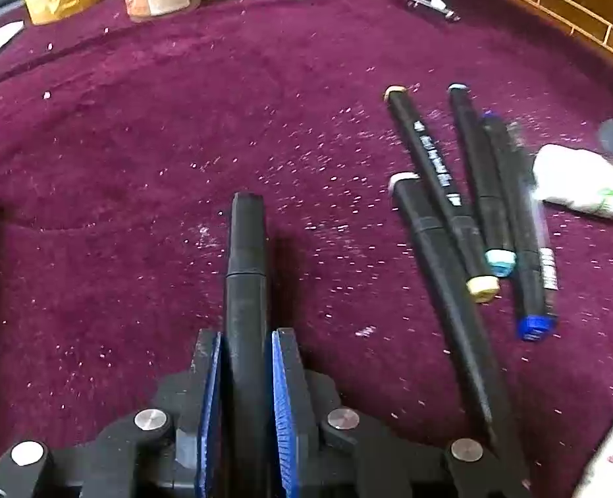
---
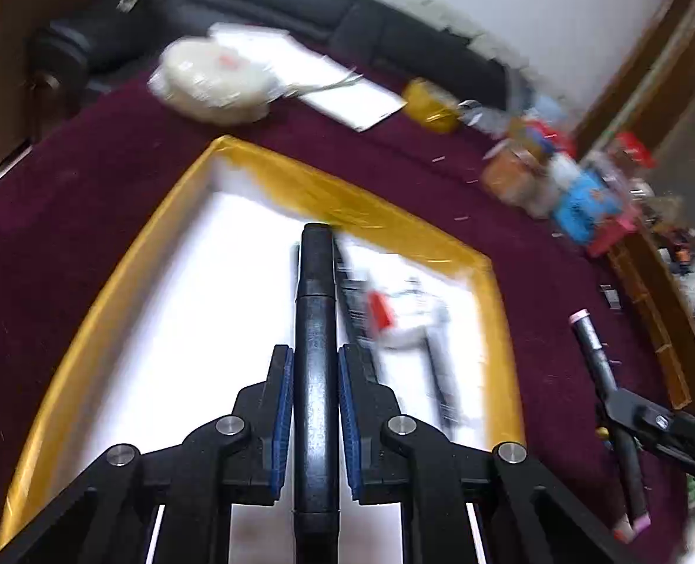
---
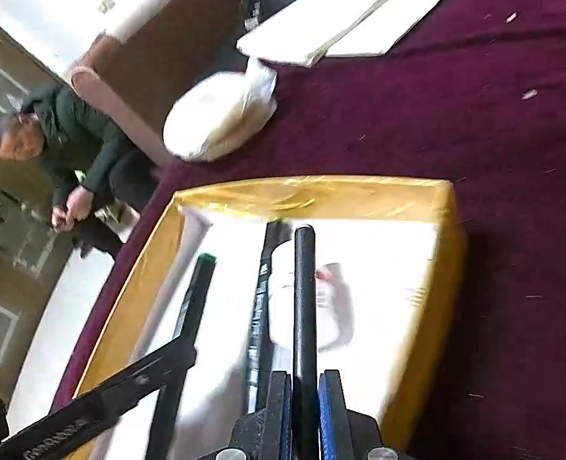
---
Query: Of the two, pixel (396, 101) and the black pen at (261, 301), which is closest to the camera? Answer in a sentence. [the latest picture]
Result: Looking at pixel (396, 101) and the black pen at (261, 301), the camera sits closer to the black pen at (261, 301).
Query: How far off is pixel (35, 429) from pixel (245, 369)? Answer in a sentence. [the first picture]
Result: The distance of pixel (245, 369) from pixel (35, 429) is about 89 millimeters.
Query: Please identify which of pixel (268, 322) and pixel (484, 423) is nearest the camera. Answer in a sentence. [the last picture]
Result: In the depth comparison of pixel (268, 322) and pixel (484, 423), the closer one is pixel (484, 423).
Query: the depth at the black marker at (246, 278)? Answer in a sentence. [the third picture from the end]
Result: The z-distance from the camera to the black marker at (246, 278) is 128 millimeters.
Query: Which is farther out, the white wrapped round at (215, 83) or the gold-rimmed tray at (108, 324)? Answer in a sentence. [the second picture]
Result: In terms of distance to the camera, between the white wrapped round at (215, 83) and the gold-rimmed tray at (108, 324) the larger belongs to the white wrapped round.
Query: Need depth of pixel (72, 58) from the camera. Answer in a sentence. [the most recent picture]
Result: The distance from the camera to pixel (72, 58) is 2542 millimeters.
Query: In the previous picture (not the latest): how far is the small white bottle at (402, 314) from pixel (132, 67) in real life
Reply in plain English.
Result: Straight-line distance, pixel (132, 67) to the small white bottle at (402, 314): 1245 millimeters.
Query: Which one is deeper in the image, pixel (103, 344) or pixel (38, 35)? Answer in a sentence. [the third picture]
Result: Ranking pixel (38, 35) and pixel (103, 344) by depth, the farther comes out as pixel (38, 35).
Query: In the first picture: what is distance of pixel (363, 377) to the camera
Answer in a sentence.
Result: The camera's distance to pixel (363, 377) comes out to 141 millimeters.
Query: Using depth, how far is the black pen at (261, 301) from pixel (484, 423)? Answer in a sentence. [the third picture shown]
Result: distance from the black pen at (261, 301) to pixel (484, 423) is roughly 141 millimeters
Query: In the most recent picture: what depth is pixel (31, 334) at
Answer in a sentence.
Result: Pixel (31, 334) has a depth from the camera of 2513 millimeters.
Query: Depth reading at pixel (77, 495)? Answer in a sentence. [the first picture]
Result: Looking through the camera, pixel (77, 495) is about 59 millimeters away.
